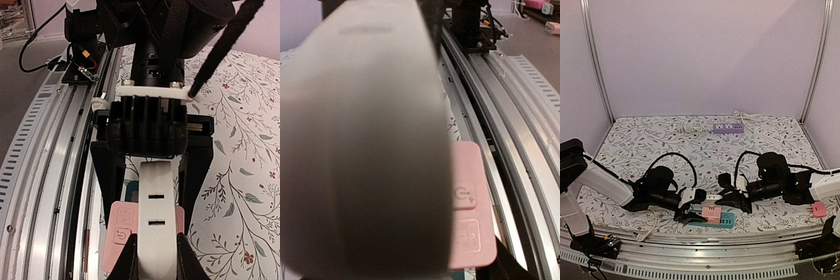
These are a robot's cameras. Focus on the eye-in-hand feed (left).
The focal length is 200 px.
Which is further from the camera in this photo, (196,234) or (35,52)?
(35,52)

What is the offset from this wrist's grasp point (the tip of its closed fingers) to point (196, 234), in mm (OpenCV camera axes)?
(60, 64, 126)

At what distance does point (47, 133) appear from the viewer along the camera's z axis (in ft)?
1.019

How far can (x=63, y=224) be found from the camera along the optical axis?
22.3 centimetres

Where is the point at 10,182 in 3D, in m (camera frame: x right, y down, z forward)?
(-0.194, 0.062, 0.249)

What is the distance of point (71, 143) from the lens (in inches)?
11.97

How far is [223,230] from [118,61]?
42.4cm

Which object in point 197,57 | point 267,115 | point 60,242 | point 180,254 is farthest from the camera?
point 197,57

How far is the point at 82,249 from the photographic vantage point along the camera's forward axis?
0.212 m

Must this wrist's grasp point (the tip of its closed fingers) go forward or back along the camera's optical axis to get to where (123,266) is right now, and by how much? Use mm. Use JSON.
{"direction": "back", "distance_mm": 29}

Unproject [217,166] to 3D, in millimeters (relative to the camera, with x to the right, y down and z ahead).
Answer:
(117, 41, 283)

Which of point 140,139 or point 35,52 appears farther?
point 35,52

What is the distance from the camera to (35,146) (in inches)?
11.52

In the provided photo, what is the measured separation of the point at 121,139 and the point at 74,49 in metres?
0.397

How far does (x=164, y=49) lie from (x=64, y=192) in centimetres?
21.5

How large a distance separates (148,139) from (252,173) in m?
0.259

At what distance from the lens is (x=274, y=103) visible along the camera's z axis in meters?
0.398

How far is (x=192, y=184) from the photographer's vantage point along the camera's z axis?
0.150 meters

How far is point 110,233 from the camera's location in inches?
5.35

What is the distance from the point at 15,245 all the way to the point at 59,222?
7.0cm

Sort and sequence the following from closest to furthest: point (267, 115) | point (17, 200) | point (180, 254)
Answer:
point (180, 254), point (17, 200), point (267, 115)

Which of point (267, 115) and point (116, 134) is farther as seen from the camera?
point (267, 115)

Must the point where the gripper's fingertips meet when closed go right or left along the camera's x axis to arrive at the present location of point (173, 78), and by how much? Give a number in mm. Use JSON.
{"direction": "right", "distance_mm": 21}

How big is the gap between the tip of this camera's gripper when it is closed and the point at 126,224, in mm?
50

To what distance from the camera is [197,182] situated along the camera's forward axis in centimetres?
15.0

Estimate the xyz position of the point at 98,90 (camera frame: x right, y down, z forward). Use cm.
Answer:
(-8.4, -9.8, 38.6)

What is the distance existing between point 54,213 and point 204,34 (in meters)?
0.257
